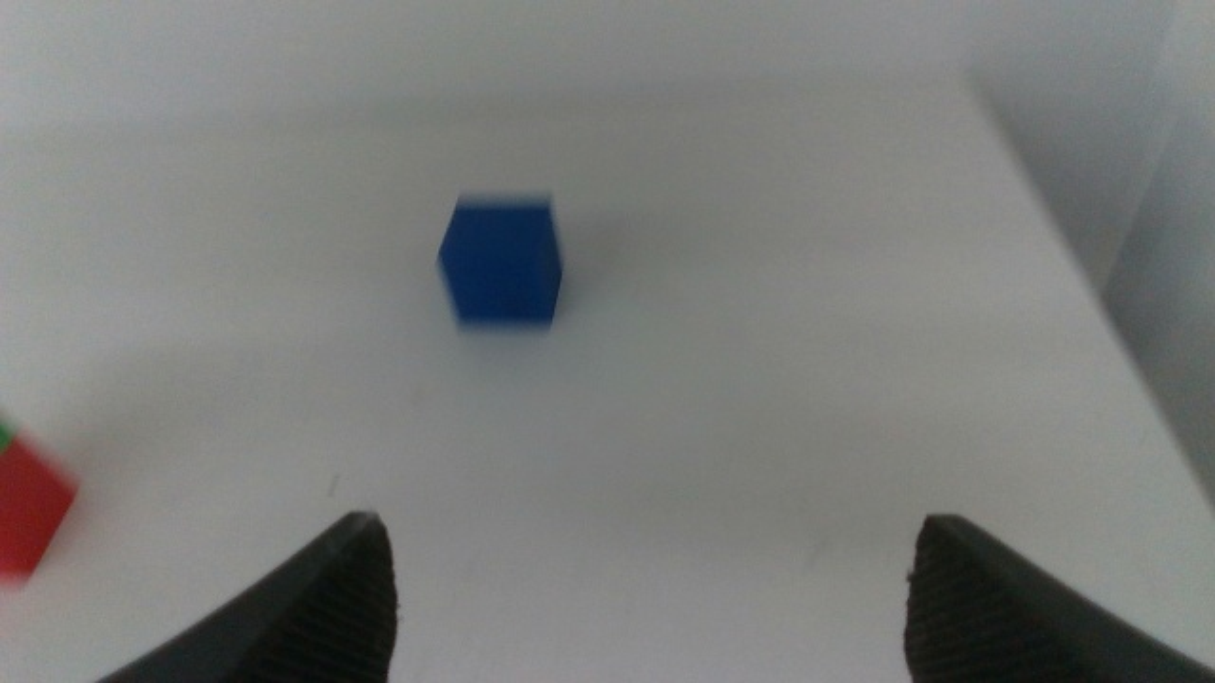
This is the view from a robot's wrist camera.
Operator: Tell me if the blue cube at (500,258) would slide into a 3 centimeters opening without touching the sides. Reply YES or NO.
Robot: NO
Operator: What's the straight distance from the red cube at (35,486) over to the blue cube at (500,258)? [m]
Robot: approx. 0.222 meters
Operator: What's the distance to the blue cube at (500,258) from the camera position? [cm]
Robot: approx. 41.3 centimeters
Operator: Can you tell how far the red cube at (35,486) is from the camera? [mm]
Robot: approx. 367 millimeters
